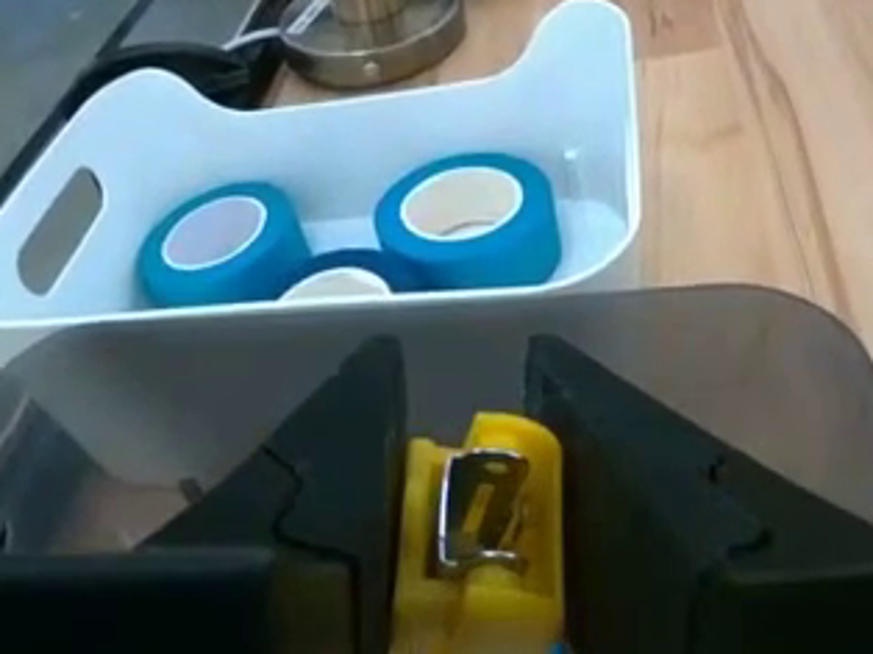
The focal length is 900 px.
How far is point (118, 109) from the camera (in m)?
0.334
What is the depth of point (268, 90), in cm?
47.3
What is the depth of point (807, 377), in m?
0.178
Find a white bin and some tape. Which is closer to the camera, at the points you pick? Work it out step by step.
White bin: at (165, 427), depth ≈ 25.6 cm
Tape: at (468, 212), depth ≈ 30.6 cm
Compare the depths: 25.6 < 30.6
Answer: white bin
